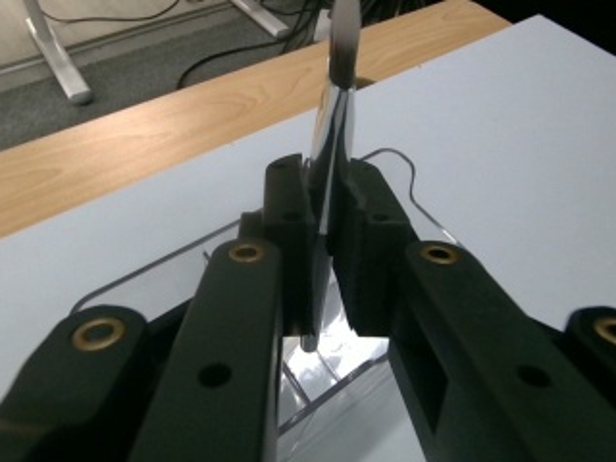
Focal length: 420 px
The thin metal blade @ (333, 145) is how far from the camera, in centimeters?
9.6 cm

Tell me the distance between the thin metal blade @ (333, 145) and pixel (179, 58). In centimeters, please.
152.3 cm

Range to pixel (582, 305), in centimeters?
25.4 cm

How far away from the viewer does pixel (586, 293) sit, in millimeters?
259 mm

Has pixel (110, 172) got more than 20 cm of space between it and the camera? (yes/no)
Yes

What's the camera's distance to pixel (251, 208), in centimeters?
26.9 cm

